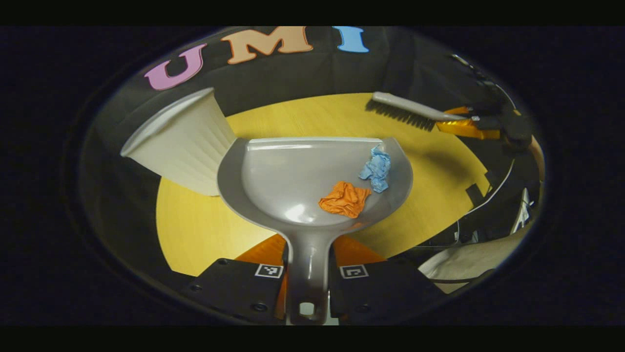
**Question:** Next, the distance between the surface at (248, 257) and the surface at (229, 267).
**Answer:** 0.8 inches

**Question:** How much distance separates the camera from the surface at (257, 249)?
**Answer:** 3.8 inches

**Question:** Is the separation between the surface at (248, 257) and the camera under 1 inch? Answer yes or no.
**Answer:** No

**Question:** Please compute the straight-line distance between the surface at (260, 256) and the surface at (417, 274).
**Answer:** 3.8 inches

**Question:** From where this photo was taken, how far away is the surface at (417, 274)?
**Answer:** 2.0 inches

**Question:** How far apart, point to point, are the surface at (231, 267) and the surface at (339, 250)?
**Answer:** 2.9 inches

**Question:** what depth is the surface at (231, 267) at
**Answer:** 2.5 inches

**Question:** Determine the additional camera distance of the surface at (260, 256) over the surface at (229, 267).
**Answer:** 0.9 inches

